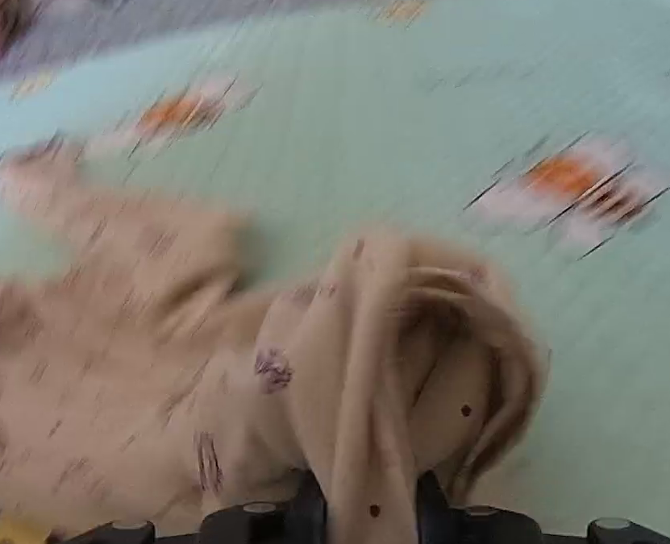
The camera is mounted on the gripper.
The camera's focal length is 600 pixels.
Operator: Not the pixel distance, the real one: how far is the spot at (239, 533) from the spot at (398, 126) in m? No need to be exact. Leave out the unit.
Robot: 0.40
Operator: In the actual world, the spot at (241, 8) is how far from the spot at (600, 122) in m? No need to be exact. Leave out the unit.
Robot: 0.75
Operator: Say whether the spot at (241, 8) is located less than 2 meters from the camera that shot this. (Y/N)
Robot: Y
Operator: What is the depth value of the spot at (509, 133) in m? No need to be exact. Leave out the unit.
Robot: 0.42
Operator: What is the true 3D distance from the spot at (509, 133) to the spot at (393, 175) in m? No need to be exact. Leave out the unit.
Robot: 0.10
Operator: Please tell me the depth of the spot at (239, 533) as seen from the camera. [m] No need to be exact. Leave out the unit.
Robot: 0.08
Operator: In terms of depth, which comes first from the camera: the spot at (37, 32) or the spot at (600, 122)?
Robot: spot at (600, 122)
